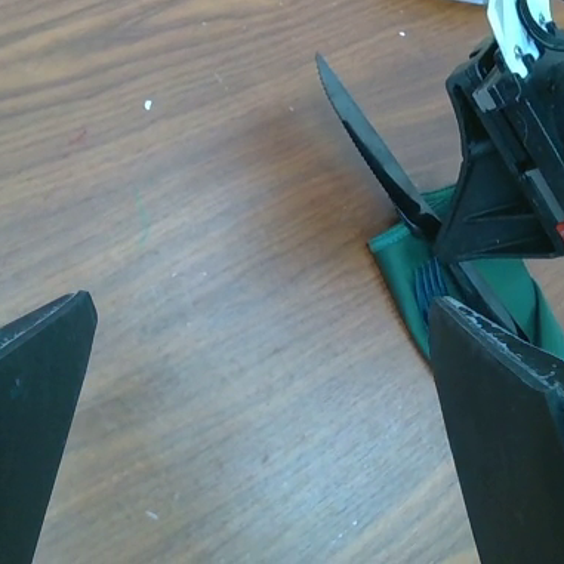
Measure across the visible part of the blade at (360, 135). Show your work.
Actual size ≈ 11.9 cm
Edge pixels: (319, 77), (434, 237)
Size in the image = √((434 − 319)² + (237 − 77)²) = 197 px
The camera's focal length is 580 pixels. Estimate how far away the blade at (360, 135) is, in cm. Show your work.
Depth = focal length × actual size ÷ size in the image = 580 × 11.9 ÷ 197 = 35.0 cm
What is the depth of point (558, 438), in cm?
7.9
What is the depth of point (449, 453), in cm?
32.8
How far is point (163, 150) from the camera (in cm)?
33.0
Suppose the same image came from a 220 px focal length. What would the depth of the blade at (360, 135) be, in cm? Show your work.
Depth = focal length × actual size ÷ size in the image = 220 × 11.9 ÷ 197 = 13.3 cm
